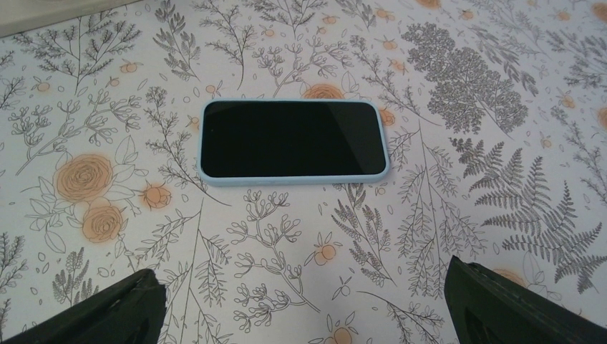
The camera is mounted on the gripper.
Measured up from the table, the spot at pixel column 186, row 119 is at 0 centimetres.
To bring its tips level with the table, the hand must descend 13 centimetres.
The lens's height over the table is 23 centimetres.
